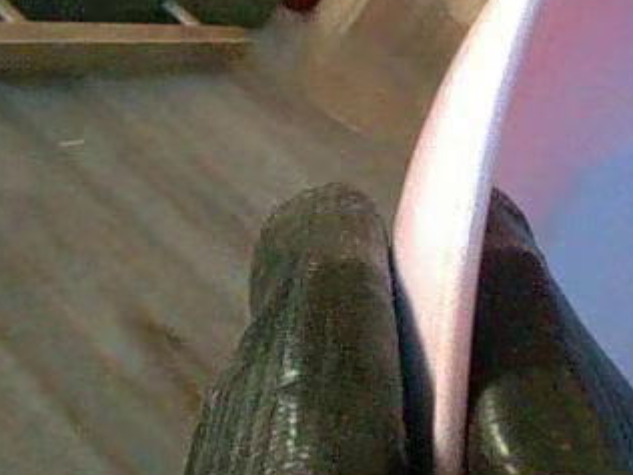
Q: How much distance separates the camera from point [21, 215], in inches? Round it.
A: 8 in
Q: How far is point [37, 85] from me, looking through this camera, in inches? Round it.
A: 10 in
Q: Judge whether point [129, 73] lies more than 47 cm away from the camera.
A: no
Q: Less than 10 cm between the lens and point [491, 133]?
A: yes
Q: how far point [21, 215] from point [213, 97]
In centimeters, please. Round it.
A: 12 cm
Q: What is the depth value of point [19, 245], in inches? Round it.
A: 8 in
